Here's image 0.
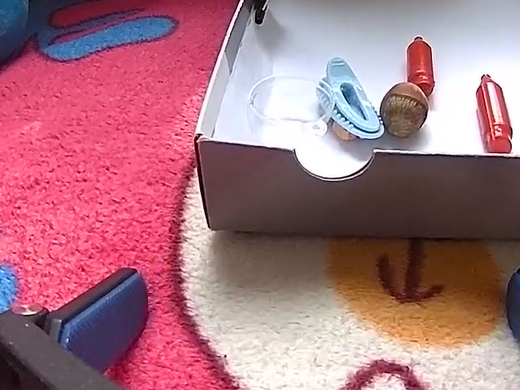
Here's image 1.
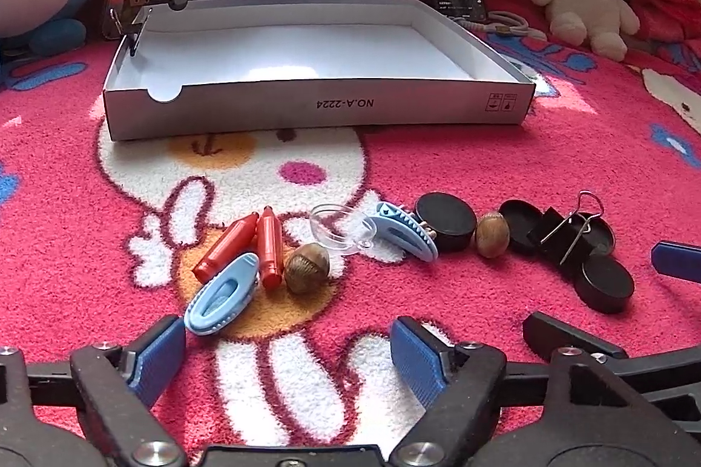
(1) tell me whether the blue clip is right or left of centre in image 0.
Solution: right
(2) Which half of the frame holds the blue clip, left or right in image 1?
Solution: left
